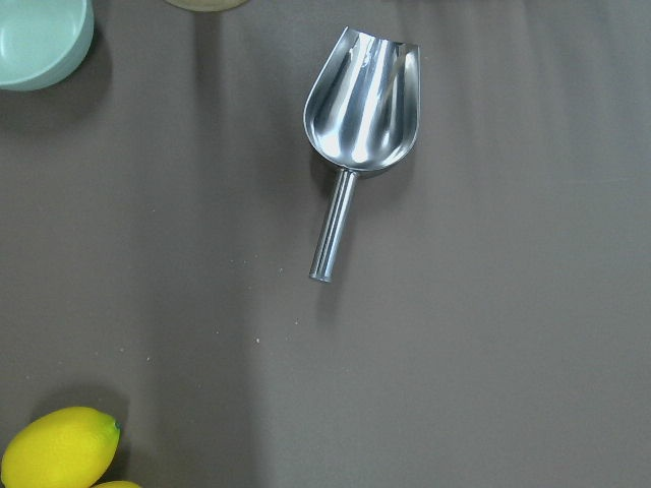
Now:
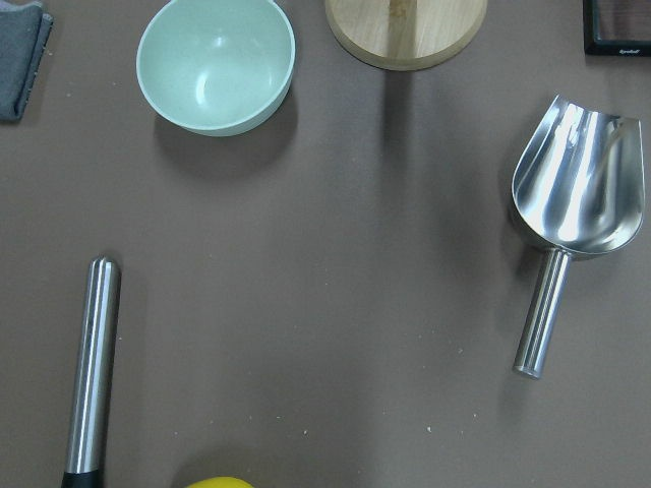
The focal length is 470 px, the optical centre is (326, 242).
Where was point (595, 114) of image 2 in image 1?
[385, 41]
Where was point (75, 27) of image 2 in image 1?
out of view
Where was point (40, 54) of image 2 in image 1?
out of view
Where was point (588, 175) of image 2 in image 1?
[376, 99]
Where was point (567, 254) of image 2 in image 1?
[352, 173]
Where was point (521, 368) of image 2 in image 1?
[314, 275]
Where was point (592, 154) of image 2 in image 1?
[381, 79]
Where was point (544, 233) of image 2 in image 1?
[338, 156]
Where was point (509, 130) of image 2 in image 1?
[312, 64]
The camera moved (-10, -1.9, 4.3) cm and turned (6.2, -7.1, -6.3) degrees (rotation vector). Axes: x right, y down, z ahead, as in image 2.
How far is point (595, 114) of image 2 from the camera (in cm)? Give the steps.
Match in image 1: (385, 41)
Lens distortion: small
Corrected for the turn = (385, 41) rotated by (-6.2, 7.1, 6.3) degrees = (461, 105)
Disparity in x = 461 - 595 = -134 px
Pixels from centre = 461 - 326 = 135 px
Depth = (focal length * move right - pixels from centre * move ahead) / disparity = (470 * (-10) - 135 * 4.3) / (-134) = (-4700 - 580.5) / (-134) = -5280.5 / (-134) = 39.4 cm
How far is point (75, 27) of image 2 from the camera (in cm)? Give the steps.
Match in image 1: out of view, so can't triangulate
Depth ~ 47.4 cm
